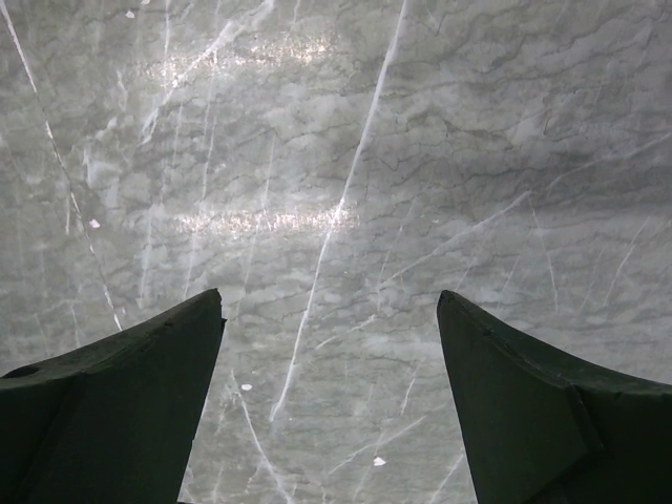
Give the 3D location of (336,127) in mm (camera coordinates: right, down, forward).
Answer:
(-4, -59, 201)

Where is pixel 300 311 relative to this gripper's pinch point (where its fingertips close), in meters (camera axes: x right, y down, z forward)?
(-0.021, 0.019, 0.099)

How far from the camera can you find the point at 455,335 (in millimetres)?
126

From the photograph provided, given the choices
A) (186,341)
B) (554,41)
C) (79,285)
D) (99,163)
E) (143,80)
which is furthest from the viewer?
(79,285)

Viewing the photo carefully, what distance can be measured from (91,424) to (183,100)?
177mm

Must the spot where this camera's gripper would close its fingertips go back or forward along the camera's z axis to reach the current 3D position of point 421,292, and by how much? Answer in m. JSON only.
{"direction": "forward", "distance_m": 0.080}

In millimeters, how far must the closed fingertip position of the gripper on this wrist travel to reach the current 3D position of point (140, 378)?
71

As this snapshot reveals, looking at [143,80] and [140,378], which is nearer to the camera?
[140,378]

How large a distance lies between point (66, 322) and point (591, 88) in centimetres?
34.5

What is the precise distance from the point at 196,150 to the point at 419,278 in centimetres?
13.8

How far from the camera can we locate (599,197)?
19.2 cm

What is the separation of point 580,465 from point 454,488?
0.874 ft

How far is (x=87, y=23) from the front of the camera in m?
0.202

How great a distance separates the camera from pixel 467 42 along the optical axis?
17.7cm

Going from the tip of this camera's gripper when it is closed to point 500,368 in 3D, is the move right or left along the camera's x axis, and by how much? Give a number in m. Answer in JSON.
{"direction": "right", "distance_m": 0.039}

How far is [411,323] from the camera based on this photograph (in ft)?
0.783

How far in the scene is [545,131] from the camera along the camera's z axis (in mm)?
185

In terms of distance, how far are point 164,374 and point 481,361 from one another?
0.259ft

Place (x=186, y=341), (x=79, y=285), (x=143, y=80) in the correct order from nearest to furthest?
(x=186, y=341), (x=143, y=80), (x=79, y=285)

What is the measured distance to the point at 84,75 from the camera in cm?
21.3

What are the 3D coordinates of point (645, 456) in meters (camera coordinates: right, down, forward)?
(0.037, 0.026, 0.051)

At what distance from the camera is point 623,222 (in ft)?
0.640

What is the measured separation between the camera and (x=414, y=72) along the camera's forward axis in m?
0.185

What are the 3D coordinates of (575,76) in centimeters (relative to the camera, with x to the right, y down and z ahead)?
(9.9, -7.4, 17.4)

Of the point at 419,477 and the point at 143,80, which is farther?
the point at 419,477

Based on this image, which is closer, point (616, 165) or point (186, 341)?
point (186, 341)

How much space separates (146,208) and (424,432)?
0.733 ft
